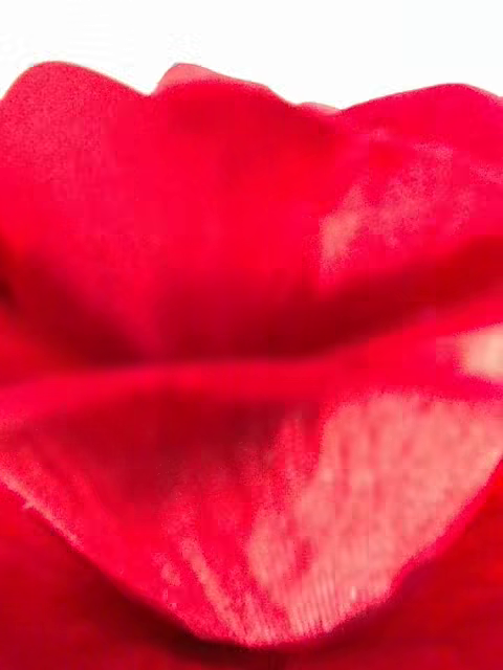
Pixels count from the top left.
1. Please compute the straight-line distance between the point at (412, 63) and the point at (429, 54). Answer in centimeters.
1.8
2. Which one's further back, the point at (405, 24) or the point at (83, 28)?
point at (405, 24)
3. need distance the point at (335, 28) to the point at (405, 24)
Answer in centimeters.
6.3
4. Where along the depth axis is the point at (412, 63), counting from the camera? Answer in centimeters.
31.5
5. Which one is deeper in the image, the point at (166, 12) or the point at (366, 27)?
point at (366, 27)
6. How far away from the viewer does the point at (335, 28) sit? Answer in centimeters.
27.9
7. From the camera, how far is the point at (429, 54)? Answer in centimeters.
31.9
8. What is the Euclidean distance between the point at (166, 12) and the point at (83, 28)? Answer in centimeters.
4.8
